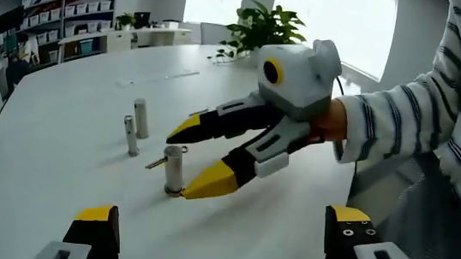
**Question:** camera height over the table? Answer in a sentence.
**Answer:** It's 19 cm up.

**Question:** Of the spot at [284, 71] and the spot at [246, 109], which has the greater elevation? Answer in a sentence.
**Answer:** The spot at [284, 71] is higher.

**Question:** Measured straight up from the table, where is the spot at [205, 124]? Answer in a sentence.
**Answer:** Its height is 9 cm.

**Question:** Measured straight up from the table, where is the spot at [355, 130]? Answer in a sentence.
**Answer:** It's 12 cm up.

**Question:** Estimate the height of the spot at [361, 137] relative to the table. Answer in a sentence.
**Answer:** Its height is 12 cm.

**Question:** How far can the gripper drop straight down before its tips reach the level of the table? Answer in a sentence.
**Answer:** I'd estimate 8 cm.

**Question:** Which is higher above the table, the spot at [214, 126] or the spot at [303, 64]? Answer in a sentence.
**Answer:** It's the spot at [303, 64].

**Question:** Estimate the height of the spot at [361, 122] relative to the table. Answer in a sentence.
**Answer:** It's 13 cm up.

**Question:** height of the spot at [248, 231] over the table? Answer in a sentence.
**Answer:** It's 0 cm up.

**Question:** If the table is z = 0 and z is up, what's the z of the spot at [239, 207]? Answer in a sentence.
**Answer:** It's 0 cm up.

